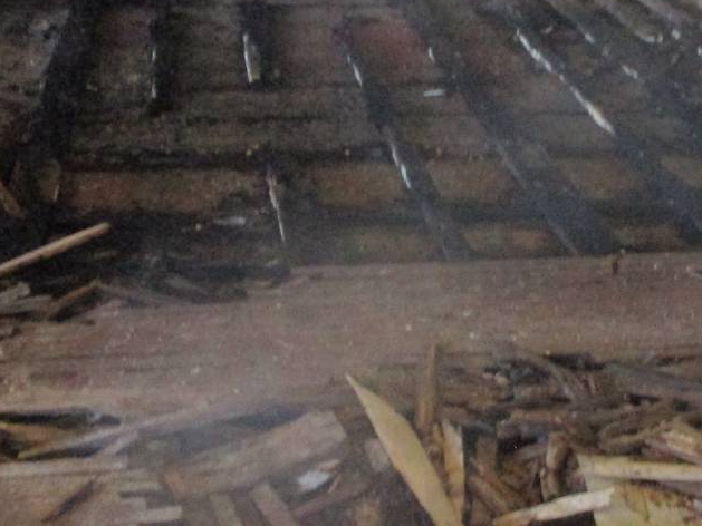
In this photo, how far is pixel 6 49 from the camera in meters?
6.18

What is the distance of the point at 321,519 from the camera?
2.84 meters

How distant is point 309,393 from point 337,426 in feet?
0.57

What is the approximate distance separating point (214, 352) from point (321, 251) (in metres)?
0.85

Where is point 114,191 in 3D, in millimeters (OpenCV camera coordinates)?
(-800, -247, 4633)

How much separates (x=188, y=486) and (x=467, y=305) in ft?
3.54

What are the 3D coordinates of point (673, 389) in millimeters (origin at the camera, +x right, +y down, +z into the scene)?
(790, 312, 3200)

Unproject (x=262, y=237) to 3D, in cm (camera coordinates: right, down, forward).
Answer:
(-28, -8, 427)

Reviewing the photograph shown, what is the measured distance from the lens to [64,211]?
14.5 ft

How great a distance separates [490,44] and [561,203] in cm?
217

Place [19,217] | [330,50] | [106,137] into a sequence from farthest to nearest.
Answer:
[330,50] > [106,137] > [19,217]

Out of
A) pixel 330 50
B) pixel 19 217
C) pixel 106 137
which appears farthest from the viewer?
pixel 330 50

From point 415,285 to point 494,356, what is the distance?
48 cm

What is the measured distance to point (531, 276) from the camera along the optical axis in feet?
12.7

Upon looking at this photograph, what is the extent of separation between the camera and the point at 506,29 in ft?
22.3

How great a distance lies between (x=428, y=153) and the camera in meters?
5.03

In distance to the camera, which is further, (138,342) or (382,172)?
(382,172)

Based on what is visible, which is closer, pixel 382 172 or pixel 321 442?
pixel 321 442

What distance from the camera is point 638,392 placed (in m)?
3.21

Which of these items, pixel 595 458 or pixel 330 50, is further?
pixel 330 50

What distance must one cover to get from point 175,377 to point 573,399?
3.20ft

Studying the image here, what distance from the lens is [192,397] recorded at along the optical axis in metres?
3.24

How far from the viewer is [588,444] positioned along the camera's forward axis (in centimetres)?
300
